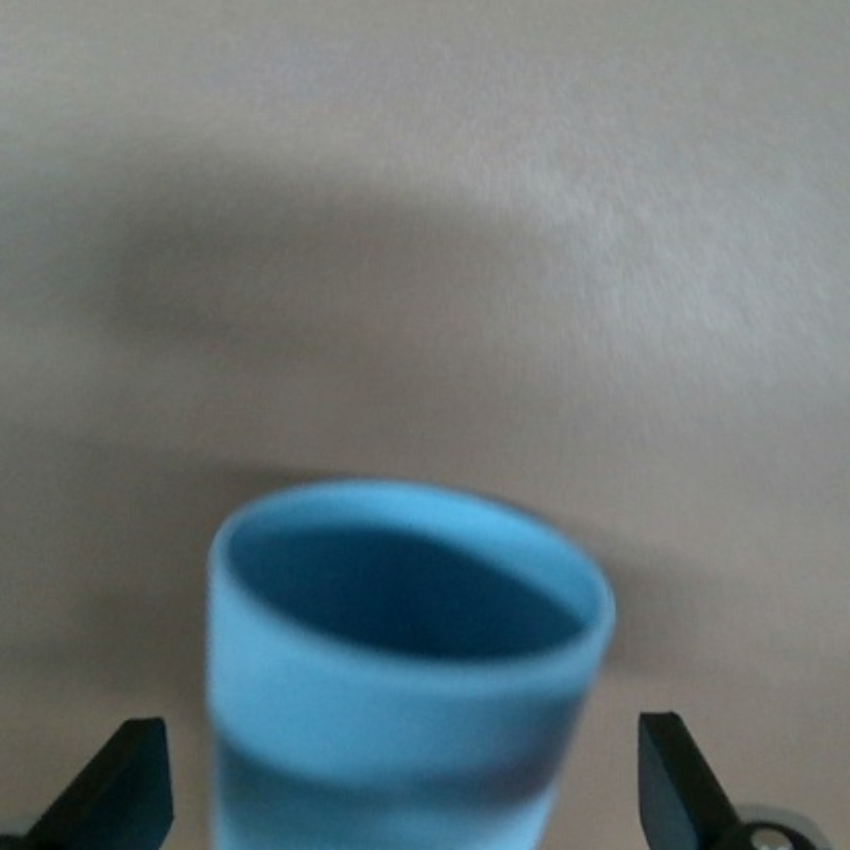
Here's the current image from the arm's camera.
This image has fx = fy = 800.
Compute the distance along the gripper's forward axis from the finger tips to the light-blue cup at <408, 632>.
Only counting the approach direction, the light-blue cup at <408, 632> is forward of the fingertip plane by 2.4 cm.
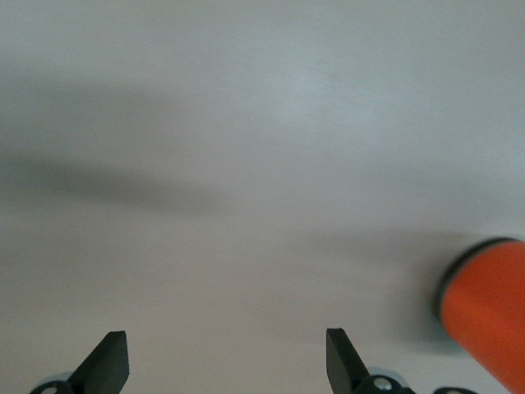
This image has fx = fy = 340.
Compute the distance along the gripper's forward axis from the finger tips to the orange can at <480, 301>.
Only counting the approach direction, the orange can at <480, 301> is forward of the fingertip plane by 25.4 cm.
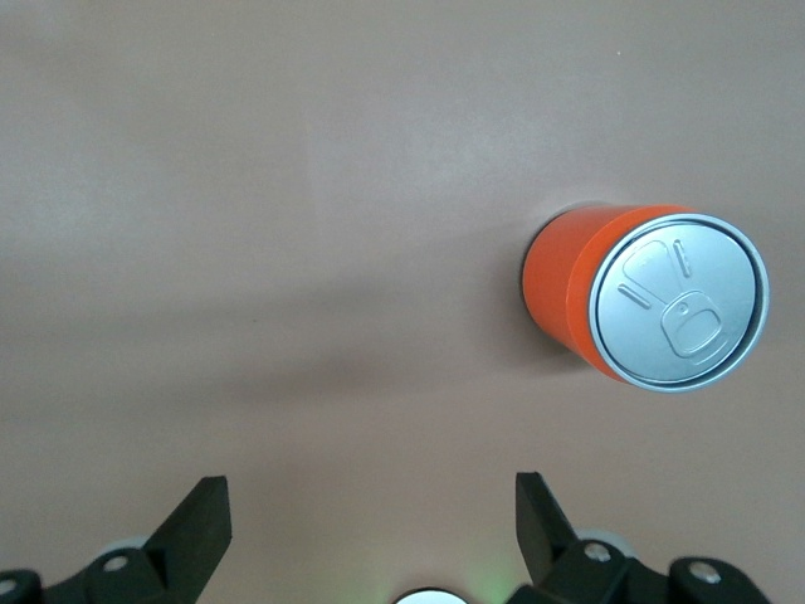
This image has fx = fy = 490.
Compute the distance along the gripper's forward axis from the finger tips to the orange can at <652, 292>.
Only counting the approach direction, the orange can at <652, 292> is forward of the fingertip plane by 27.2 cm.
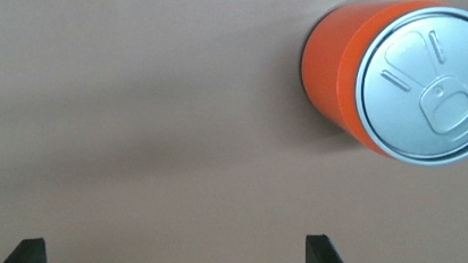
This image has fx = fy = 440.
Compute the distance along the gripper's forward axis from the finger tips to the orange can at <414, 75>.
Only counting the approach direction, the orange can at <414, 75> is forward of the fingertip plane by 28.2 cm.
